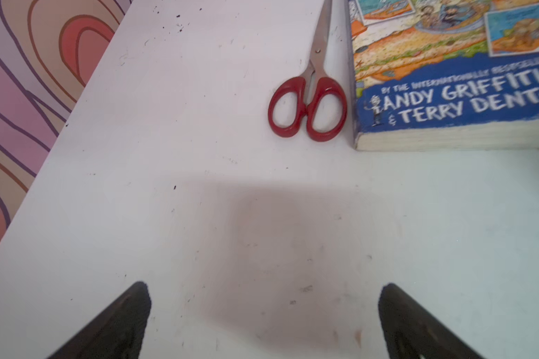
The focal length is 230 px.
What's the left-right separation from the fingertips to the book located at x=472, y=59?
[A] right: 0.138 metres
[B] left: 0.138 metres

A

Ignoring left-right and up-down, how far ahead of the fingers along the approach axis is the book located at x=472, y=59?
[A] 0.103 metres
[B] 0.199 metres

A

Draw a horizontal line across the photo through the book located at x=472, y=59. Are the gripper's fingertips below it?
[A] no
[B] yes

B

